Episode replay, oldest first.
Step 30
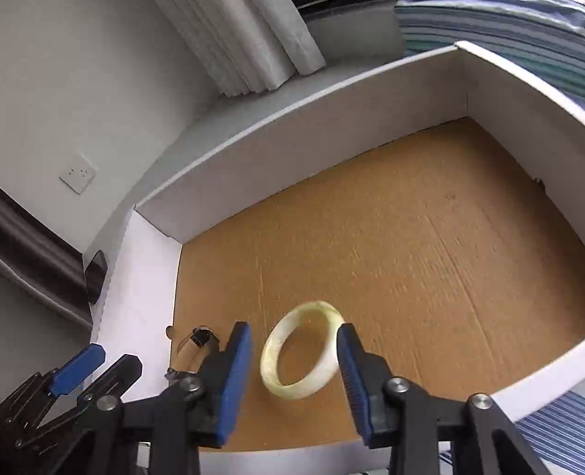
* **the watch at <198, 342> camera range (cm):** 27
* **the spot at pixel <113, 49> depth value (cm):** 53
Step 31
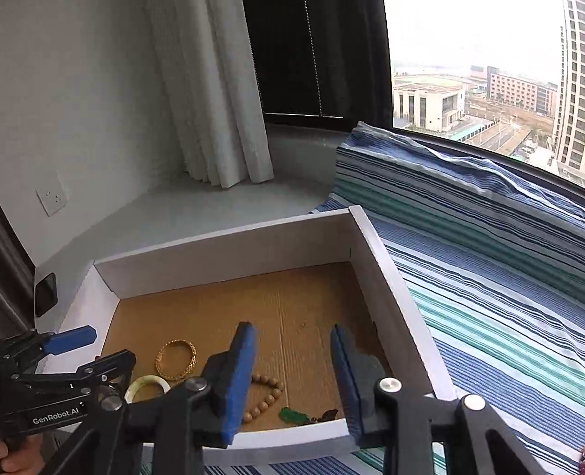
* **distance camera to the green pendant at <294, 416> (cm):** 27
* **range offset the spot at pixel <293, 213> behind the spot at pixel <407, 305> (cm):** 35
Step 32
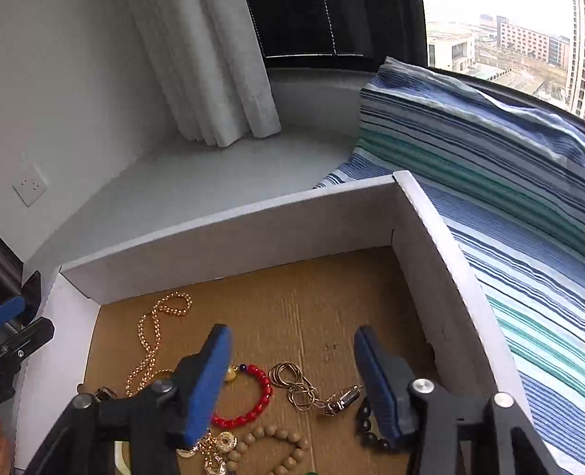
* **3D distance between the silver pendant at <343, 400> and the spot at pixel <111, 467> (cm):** 20
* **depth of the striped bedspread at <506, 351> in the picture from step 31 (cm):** 28
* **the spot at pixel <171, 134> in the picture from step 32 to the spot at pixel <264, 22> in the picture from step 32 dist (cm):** 43
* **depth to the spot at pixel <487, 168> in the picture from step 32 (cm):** 32
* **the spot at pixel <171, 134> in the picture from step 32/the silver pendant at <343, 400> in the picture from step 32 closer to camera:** silver pendant at <343, 400> in the picture from step 32
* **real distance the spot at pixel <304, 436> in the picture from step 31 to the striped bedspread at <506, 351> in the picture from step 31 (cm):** 29
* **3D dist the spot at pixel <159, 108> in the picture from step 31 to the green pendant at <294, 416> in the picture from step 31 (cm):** 93
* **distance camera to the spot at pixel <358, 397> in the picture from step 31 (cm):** 7
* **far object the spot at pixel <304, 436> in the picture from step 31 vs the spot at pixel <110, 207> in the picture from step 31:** spot at pixel <110, 207> in the picture from step 31
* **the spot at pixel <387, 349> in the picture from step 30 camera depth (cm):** 19
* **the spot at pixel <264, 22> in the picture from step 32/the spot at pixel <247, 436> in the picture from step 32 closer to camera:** spot at pixel <247, 436> in the picture from step 32
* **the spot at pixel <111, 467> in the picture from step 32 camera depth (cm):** 5
